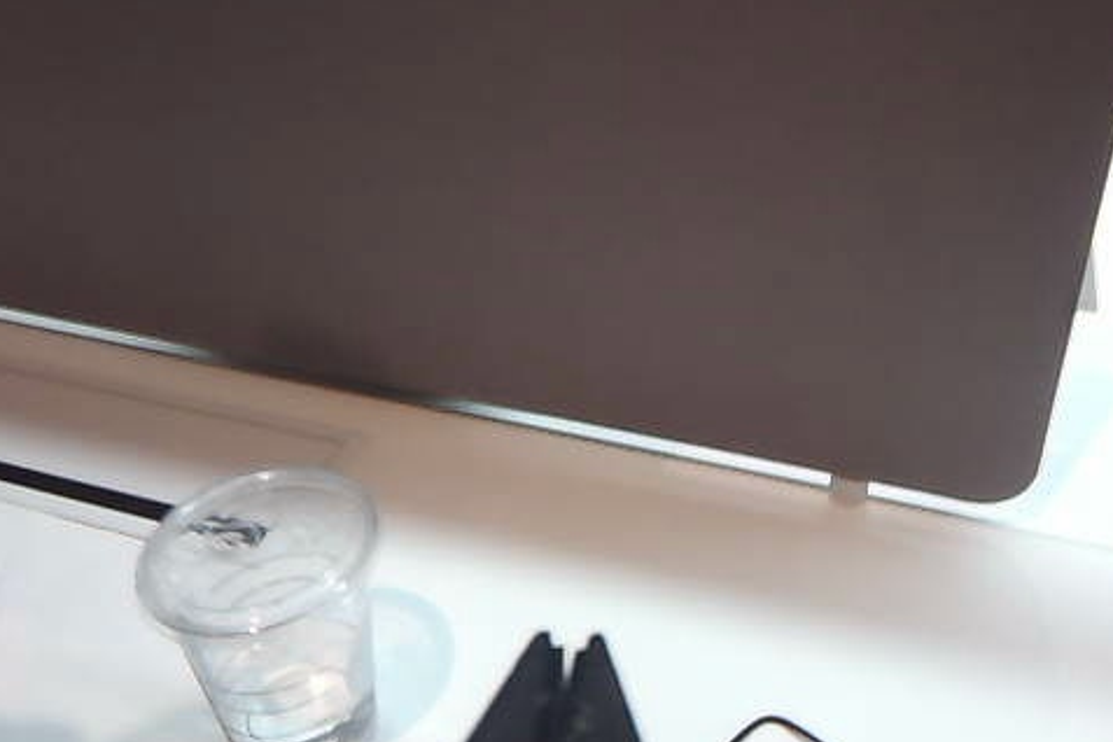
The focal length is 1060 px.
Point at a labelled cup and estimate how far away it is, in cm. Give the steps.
Pixel: (271, 624)
Edges: (166, 631), (372, 631)
Apparent size = 372 − 166 = 206 px
True size ≈ 8.8 cm
Depth = focal length × true size / apparent size = 1060 × 8.8 / 206 = 45.3 cm
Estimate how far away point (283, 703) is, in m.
0.454
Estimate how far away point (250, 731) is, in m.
0.461
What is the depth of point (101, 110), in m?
0.658
